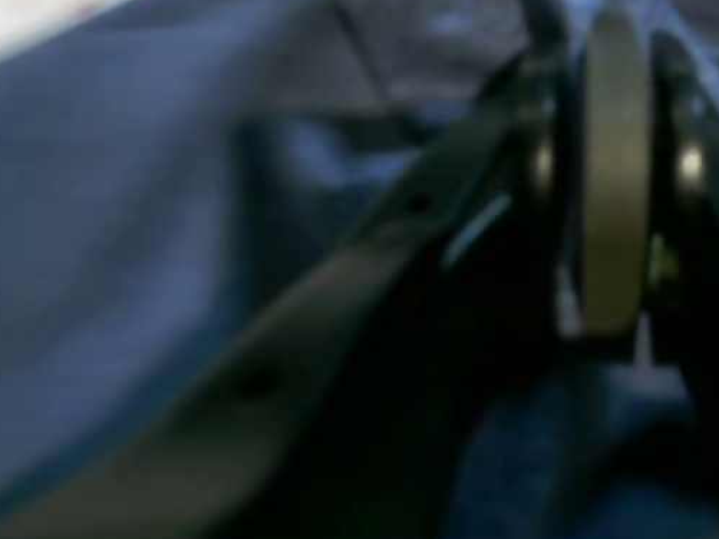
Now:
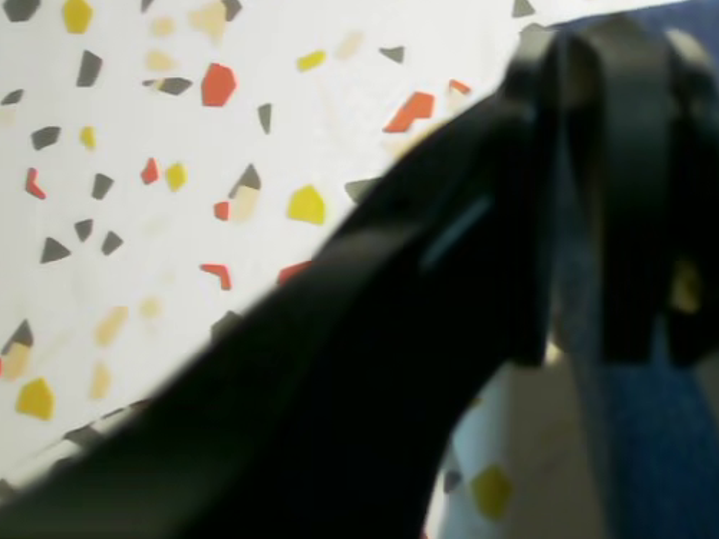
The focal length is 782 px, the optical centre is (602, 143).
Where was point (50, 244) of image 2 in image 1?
out of view
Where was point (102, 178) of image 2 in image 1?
out of view
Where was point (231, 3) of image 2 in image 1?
out of view
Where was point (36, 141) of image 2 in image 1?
out of view
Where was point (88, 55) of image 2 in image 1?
out of view
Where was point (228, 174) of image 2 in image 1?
out of view
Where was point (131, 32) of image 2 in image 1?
out of view
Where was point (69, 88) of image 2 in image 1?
out of view
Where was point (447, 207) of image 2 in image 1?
on the gripper
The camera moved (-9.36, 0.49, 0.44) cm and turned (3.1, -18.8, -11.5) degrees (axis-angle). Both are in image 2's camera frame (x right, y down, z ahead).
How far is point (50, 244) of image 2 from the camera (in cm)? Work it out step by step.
In image 1: out of view, so can't triangulate
Depth by eye ≈ 24.1 cm
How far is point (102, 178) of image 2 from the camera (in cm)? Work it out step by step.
In image 1: out of view, so can't triangulate
Depth by eye ≈ 24.3 cm
